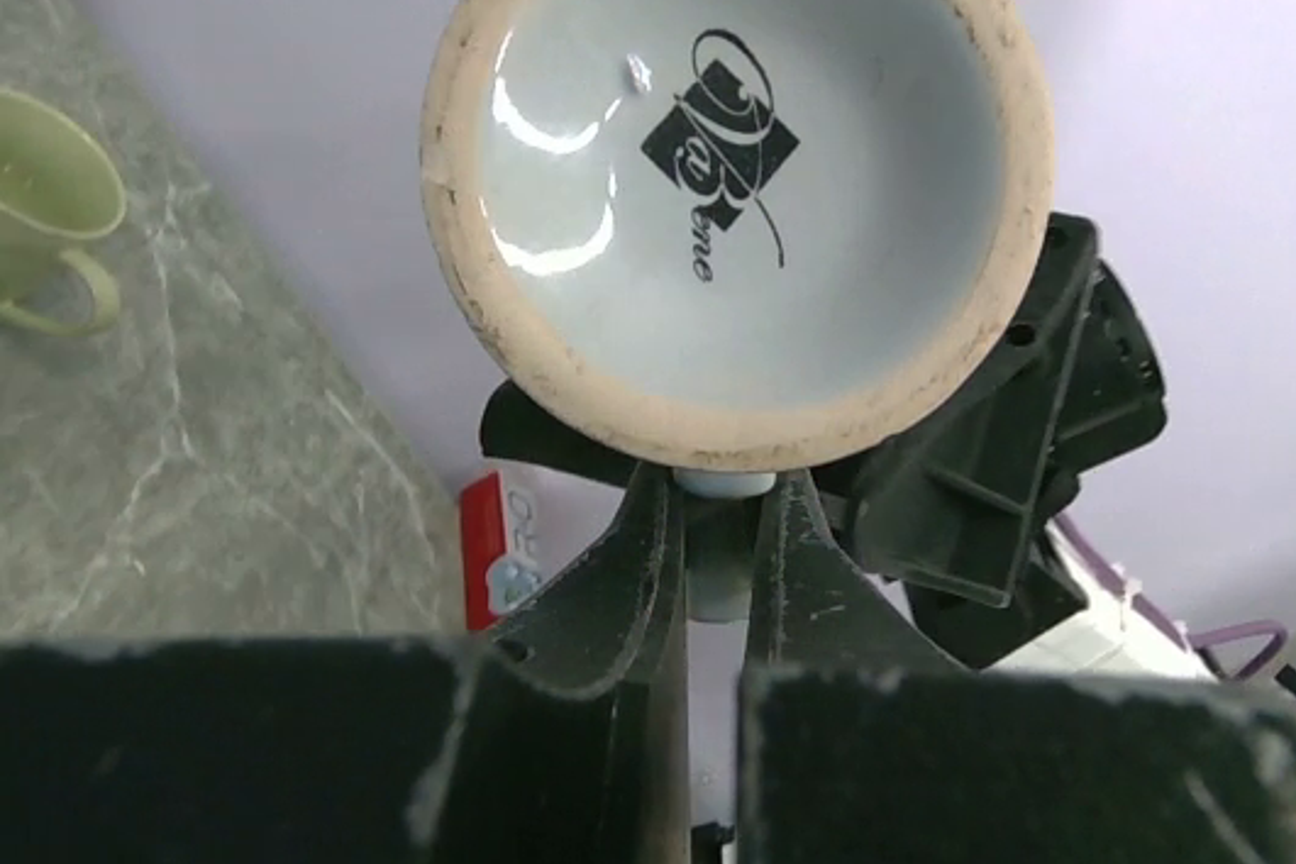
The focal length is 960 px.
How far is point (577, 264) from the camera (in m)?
0.104
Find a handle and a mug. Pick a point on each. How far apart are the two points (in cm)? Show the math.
Handle: pixel (106, 294), depth ≈ 48.2 cm
Mug: pixel (62, 191), depth ≈ 50.4 cm
Offset across the image ≈ 6.9 cm
Depth offset = 50.4 − 48.2 = 2.2 cm
Total distance = √(offset across the image² + depth offset²) = √(6.9² + 2.2²) = 7.2 cm
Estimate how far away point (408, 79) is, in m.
0.728
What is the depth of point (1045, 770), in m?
0.032
